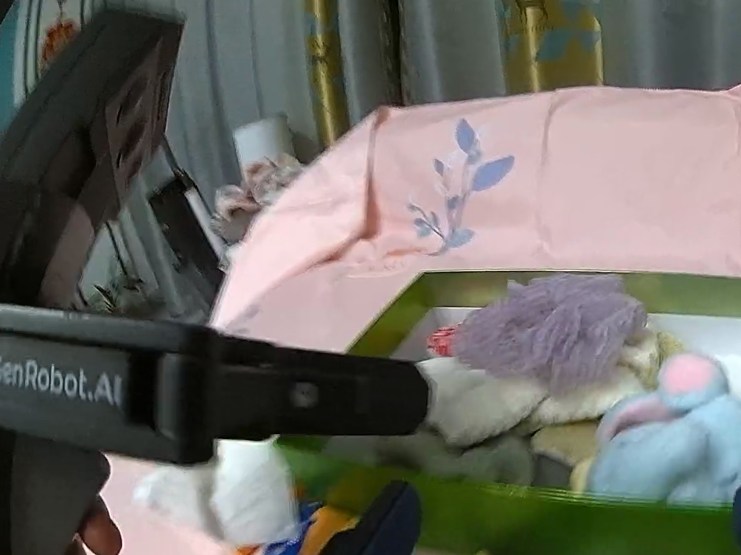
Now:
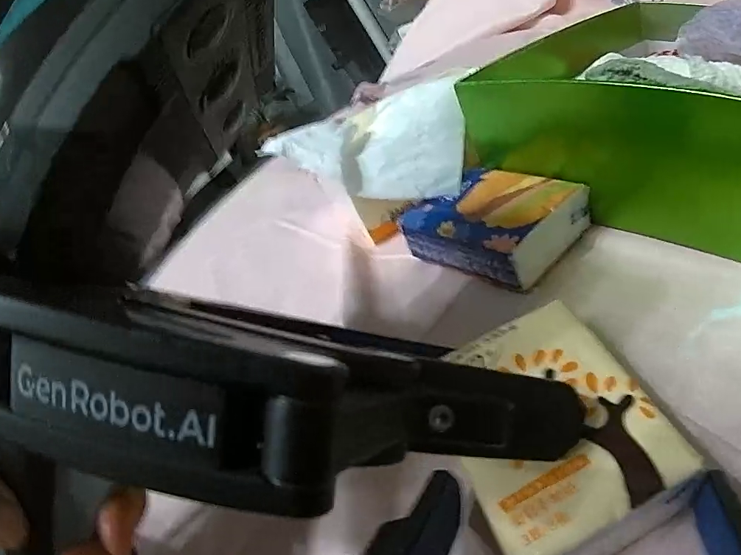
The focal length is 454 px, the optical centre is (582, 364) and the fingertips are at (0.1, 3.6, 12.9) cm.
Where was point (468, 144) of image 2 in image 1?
[295, 482]
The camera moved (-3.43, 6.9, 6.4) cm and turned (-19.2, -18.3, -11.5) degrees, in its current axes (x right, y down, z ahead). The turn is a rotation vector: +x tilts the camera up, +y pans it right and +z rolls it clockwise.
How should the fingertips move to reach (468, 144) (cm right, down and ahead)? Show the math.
Same point in image 1: (295, 482)
Lens distortion: too large to triangulate
Depth by eye ≈ 20.3 cm
Right of the camera ≈ -5.7 cm
Down from the camera ≈ -11.0 cm
Offset = (right, down, depth) − fingertips = (-5.7, -11.0, 20.3) − (0.1, 3.6, 12.9) = (-5.8, -14.6, 7.4) cm
Between the fingers? no
